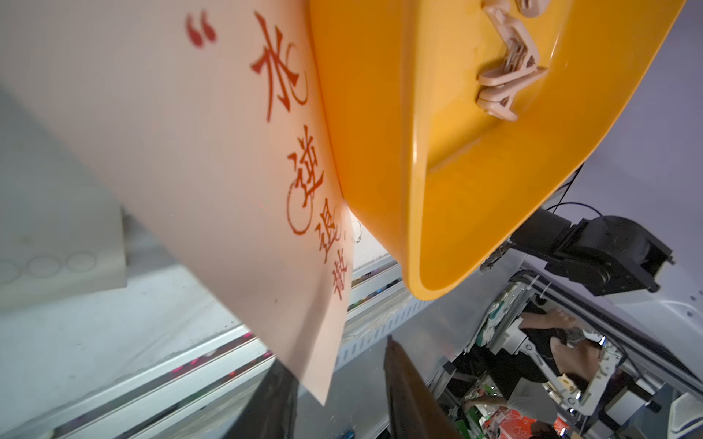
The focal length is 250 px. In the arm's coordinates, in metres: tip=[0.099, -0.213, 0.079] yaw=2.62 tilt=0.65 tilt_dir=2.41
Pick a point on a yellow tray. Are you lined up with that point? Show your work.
Yellow tray: at (447, 174)
Where the gripper would land if lowered straight down: (277, 258)
Offset right in the picture ≈ 0.133 m
Offset up in the picture ≈ 0.016 m
Picture right, in the arm's axes = (cos(yaw), sin(yaw)) = (cos(2.62), sin(2.62)) = (-0.867, 0.498)
Picture up, in the arm's axes = (-sin(yaw), cos(yaw)) = (-0.498, -0.867)
Move = offset right * picture right + offset up * picture up = 0.133 * (-0.867, 0.498) + 0.016 * (-0.498, -0.867) = (-0.123, 0.052) m
New position = tip + move = (0.099, -0.213) + (-0.123, 0.052) = (-0.024, -0.161) m
Distance to move = sqrt((-0.123)^2 + 0.052^2) = 0.134 m
Lined up (within 0.02 m)? 0.134 >= 0.02, so no
